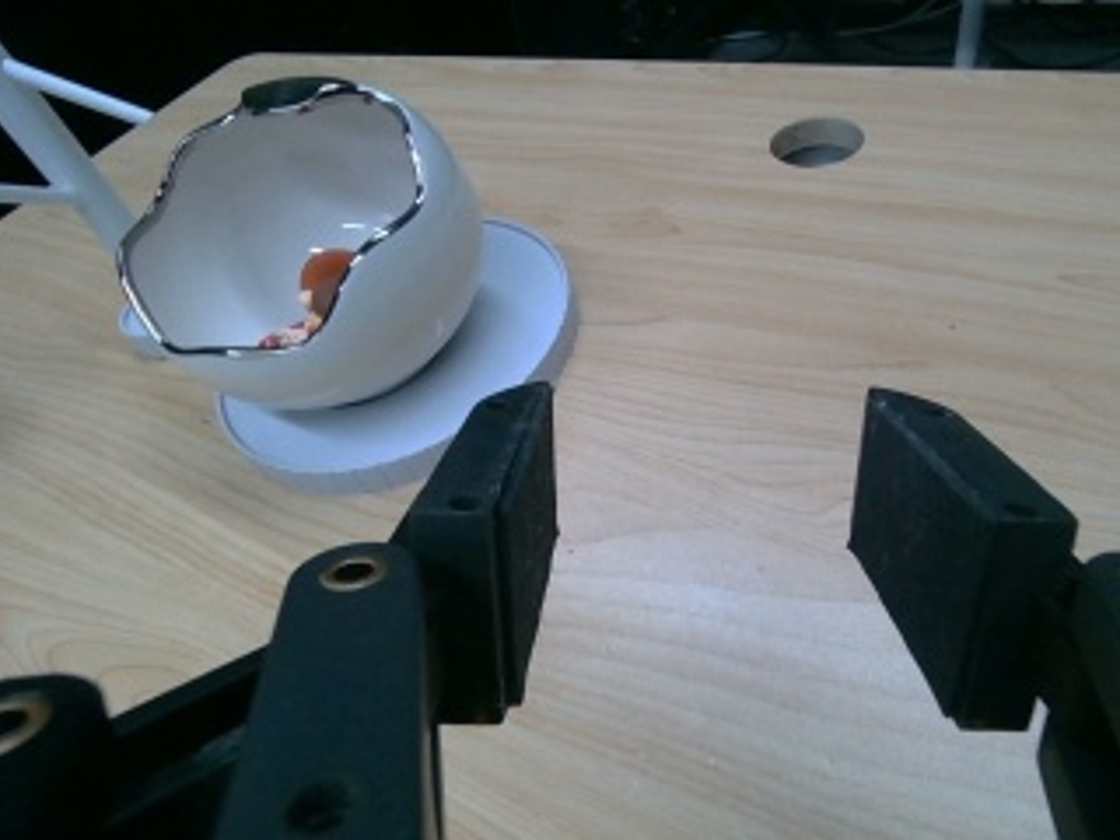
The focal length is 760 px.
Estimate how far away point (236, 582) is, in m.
0.289
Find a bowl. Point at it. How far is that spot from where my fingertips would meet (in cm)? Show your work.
Where the fingertips would meet: at (706, 464), depth ≈ 11.2 cm
Bowl: at (299, 250), depth ≈ 34.6 cm
Ahead = object depth - fingertip depth = 34.6 - 11.2 = 23.4 cm
Right of the fingertips ≈ -16.7 cm
Down from the fingertips ≈ -8.4 cm
Straight-line distance = sqrt(ahead^2 + right^2 + down^2) = sqrt(23.4^2 + (-16.7)^2 + (-8.4)^2) = 30.0 cm
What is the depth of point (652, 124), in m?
0.457
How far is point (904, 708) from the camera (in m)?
0.216
